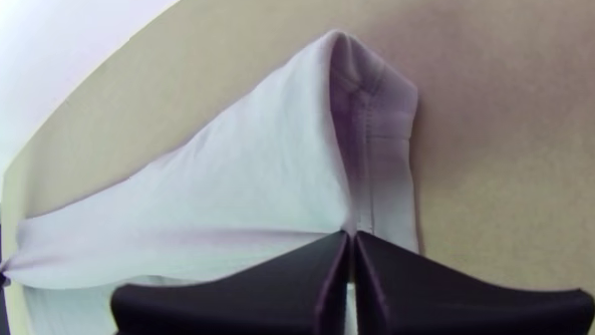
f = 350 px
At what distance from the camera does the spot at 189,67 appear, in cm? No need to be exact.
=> Looks like 25 centimetres.
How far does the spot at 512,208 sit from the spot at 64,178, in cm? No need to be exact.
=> approx 45 centimetres
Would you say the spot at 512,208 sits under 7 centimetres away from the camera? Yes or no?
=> No
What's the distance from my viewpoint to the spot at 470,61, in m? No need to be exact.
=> About 0.15 metres from the camera.
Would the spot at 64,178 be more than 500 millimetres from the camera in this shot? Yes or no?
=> No
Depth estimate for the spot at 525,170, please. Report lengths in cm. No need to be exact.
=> Around 13 centimetres.
